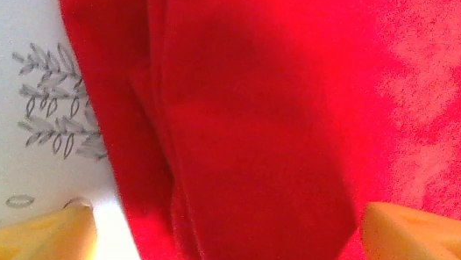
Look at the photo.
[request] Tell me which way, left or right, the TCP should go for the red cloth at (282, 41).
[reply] right
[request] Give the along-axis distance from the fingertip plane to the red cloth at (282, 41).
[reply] around 1.0 inches
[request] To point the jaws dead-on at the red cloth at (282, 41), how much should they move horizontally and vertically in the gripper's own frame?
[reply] right: 0.6 inches, up: 1.7 inches
